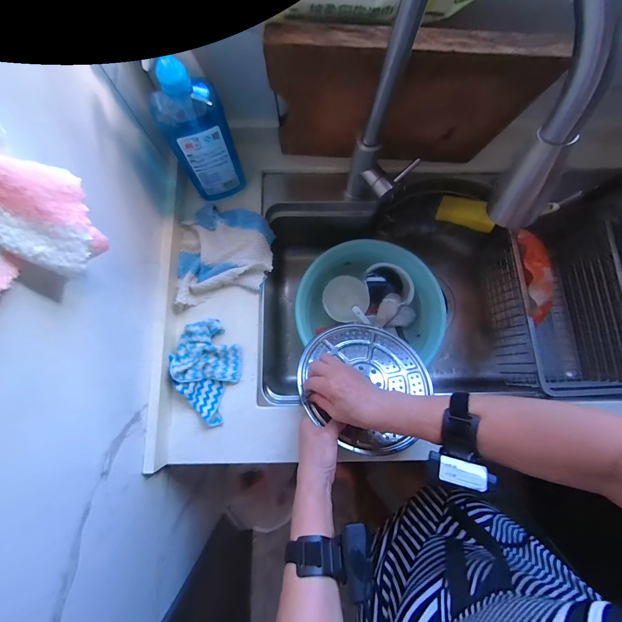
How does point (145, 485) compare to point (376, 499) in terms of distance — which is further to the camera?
point (376, 499)

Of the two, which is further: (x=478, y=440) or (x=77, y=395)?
(x=77, y=395)

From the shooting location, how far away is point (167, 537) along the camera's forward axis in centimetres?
51.4

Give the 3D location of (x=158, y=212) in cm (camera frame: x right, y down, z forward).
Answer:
(-25.2, -16.2, 47.7)

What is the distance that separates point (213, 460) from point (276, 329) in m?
0.30

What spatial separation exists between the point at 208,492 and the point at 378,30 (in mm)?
895

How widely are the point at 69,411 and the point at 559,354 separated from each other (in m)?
0.96

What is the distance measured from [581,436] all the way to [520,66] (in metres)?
0.42

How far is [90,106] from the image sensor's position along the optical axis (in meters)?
0.33

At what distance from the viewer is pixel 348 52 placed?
343 mm

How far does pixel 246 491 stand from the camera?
800 mm

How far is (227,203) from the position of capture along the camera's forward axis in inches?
21.58

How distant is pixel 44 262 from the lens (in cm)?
24.7

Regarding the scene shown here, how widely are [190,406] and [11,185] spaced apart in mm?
363

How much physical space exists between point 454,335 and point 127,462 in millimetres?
728

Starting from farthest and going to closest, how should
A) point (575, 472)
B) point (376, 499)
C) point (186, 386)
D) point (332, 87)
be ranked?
point (376, 499) > point (186, 386) > point (332, 87) > point (575, 472)

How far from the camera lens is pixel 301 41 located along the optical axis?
337mm

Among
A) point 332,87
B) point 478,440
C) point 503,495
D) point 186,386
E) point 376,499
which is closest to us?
point 478,440

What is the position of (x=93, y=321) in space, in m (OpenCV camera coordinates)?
(-0.295, 0.014, 0.392)

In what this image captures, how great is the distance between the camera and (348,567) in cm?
32.4

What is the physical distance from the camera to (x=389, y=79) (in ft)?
1.16

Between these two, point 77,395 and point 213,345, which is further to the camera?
point 213,345

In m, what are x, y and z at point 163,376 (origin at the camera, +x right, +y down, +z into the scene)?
(-0.236, 0.105, 0.462)
